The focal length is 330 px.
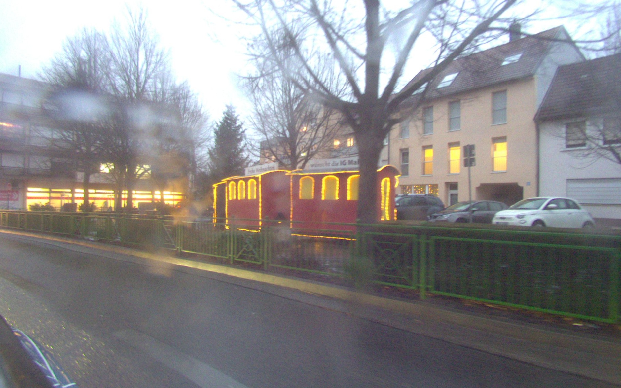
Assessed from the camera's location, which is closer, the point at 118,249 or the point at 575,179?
the point at 118,249

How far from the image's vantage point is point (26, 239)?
13.0 metres

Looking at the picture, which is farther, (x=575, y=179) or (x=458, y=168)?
(x=458, y=168)

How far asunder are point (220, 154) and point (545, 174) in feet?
64.2

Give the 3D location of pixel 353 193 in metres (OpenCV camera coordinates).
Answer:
(1.21, -0.01, 9.31)

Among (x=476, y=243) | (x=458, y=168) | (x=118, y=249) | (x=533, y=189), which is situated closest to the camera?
(x=476, y=243)

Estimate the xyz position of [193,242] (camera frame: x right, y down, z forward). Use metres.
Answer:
(-2.84, 1.15, 7.95)

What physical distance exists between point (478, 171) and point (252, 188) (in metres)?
16.9

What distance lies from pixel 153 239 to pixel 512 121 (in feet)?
69.6

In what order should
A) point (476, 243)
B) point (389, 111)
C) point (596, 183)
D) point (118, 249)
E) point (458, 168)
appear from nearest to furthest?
1. point (476, 243)
2. point (389, 111)
3. point (118, 249)
4. point (596, 183)
5. point (458, 168)

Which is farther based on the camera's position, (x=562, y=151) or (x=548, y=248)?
(x=562, y=151)

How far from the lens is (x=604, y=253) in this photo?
339 cm

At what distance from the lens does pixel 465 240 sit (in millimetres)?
4163

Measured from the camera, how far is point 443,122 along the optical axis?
2394cm

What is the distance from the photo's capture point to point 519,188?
20380 mm

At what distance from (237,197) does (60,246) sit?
6012 millimetres

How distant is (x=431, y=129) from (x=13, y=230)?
85.6 feet

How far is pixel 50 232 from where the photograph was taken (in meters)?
13.1

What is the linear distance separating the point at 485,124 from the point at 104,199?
3829 centimetres

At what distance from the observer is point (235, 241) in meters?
6.91

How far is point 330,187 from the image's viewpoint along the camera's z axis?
381 inches

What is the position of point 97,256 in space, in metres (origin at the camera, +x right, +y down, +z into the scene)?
(-5.83, 1.65, 8.89)

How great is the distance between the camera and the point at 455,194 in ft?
77.7
